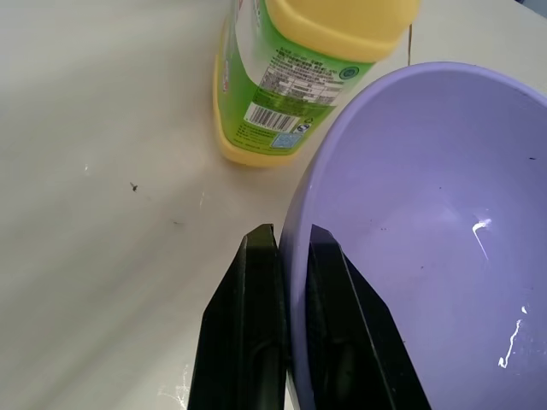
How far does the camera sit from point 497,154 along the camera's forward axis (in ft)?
0.420

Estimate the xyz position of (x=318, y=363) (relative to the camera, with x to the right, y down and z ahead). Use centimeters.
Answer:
(0.9, 2.9, 6.2)

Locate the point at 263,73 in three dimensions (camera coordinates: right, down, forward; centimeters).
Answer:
(-0.3, -6.1, 15.6)

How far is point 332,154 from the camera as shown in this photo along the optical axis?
3.00 inches

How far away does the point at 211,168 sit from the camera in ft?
0.771

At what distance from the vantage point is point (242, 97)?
179 millimetres

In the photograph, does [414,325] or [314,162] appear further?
[414,325]

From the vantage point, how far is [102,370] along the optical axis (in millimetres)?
175

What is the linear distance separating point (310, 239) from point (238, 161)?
160 millimetres

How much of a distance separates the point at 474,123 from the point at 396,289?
0.218ft

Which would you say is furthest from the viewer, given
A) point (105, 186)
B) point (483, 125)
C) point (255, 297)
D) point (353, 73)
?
point (105, 186)

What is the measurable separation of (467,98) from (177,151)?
0.585 ft

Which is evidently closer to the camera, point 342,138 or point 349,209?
point 342,138

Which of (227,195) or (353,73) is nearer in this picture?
(353,73)

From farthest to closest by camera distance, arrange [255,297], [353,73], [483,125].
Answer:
[353,73] → [483,125] → [255,297]

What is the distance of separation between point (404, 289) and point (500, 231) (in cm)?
5.1

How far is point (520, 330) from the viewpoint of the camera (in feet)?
0.450

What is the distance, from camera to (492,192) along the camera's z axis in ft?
0.450

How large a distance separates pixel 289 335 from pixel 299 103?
0.431 feet

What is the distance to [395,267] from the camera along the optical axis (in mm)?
130

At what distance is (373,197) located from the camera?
0.126 m

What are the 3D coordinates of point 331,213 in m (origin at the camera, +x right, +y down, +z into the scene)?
(0.022, 0.003, 0.118)

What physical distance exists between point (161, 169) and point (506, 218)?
0.633 ft
